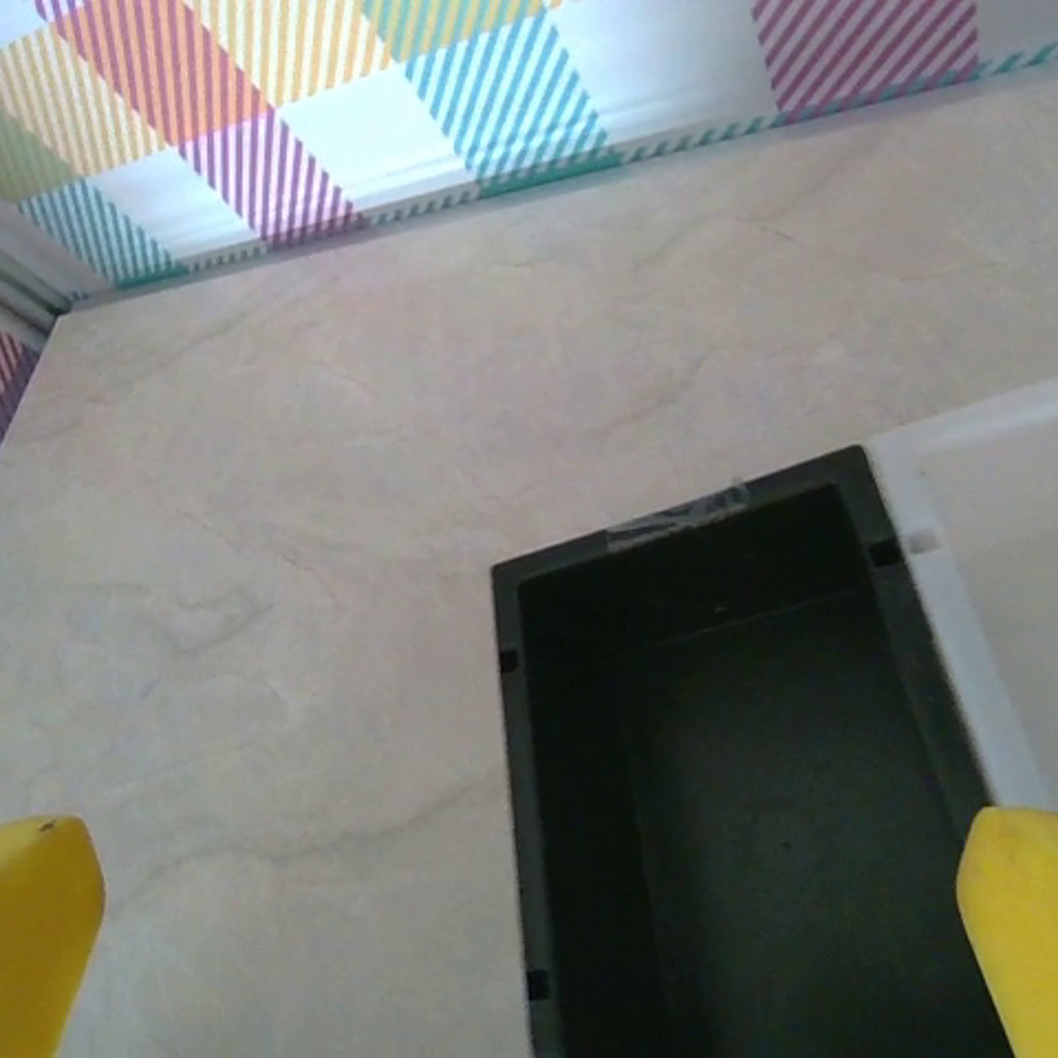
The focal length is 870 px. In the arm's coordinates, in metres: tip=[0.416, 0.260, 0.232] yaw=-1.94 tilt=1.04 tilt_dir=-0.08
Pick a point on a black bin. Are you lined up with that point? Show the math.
Black bin: at (748, 787)
Where the gripper would land if lowered straight down: (840, 960)
Gap right in the picture ≈ -0.021 m
Gap up in the picture ≈ 0.053 m
Picture right, in the arm's axes = (cos(yaw), sin(yaw)) = (cos(-1.94), sin(-1.94)) = (-0.361, -0.933)
Picture up, in the arm's axes = (-sin(yaw), cos(yaw)) = (0.933, -0.361)
Move = gap right · picture right + gap up · picture up = -0.021 · (-0.361, -0.933) + 0.053 · (0.933, -0.361) = (0.057, 0.000) m
New position = tip + move = (0.416, 0.260) + (0.057, 0.000) = (0.473, 0.260) m
Length of the move = √(0.057² + 0.000²) = 0.057 m
Lined up (within 0.02 m)? 0.057 ≥ 0.02, so no
